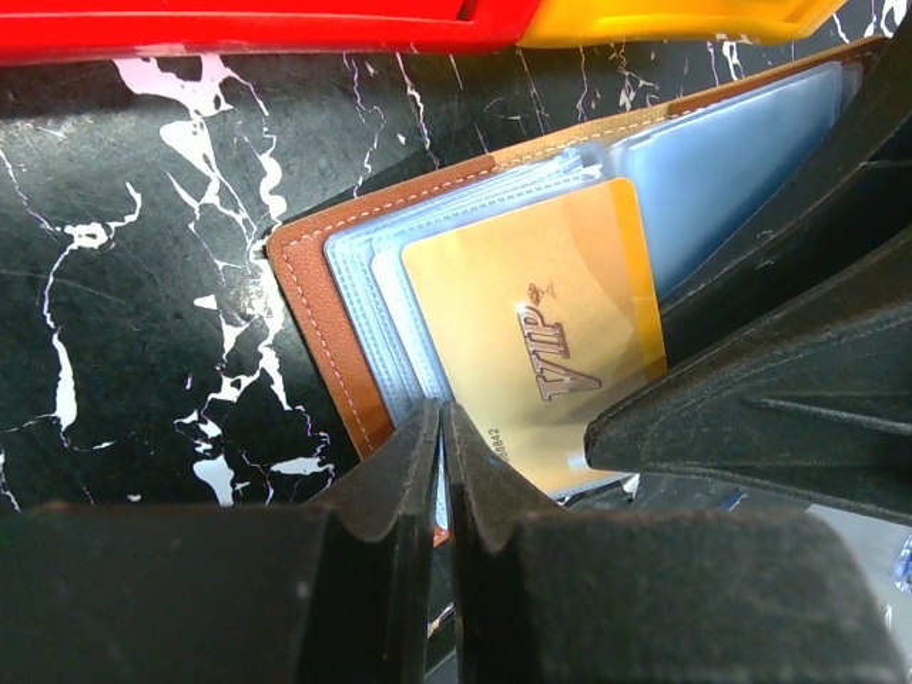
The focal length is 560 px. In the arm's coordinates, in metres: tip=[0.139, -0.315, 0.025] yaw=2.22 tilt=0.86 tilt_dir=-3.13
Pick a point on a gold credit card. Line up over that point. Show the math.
Gold credit card: at (542, 342)
Going straight down, the gripper lands at: (438, 414)
Offset right in the image ≈ 0.017 m
Offset up in the image ≈ 0.021 m
Image right, in the arm's axes = (cos(yaw), sin(yaw)) = (cos(2.22), sin(2.22)) = (-0.605, 0.797)
Image up, in the arm's axes = (-sin(yaw), cos(yaw)) = (-0.797, -0.605)
Move = offset right · image right + offset up · image up = 0.017 · (-0.605, 0.797) + 0.021 · (-0.797, -0.605) = (-0.027, 0.001) m
Target = tip + move = (0.139, -0.315) + (-0.027, 0.001) = (0.112, -0.314) m
Length of the move = √((-0.027)² + 0.001²) = 0.027 m
Lined up to begin with (within 0.02 m)? 0.027 ≥ 0.02, so no
